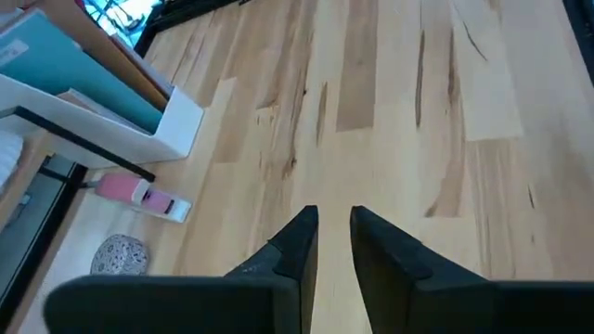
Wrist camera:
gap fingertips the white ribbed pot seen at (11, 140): 40.1 cm
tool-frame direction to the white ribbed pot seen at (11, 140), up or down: down
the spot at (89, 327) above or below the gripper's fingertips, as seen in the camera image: below
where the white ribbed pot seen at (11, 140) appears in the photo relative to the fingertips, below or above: above
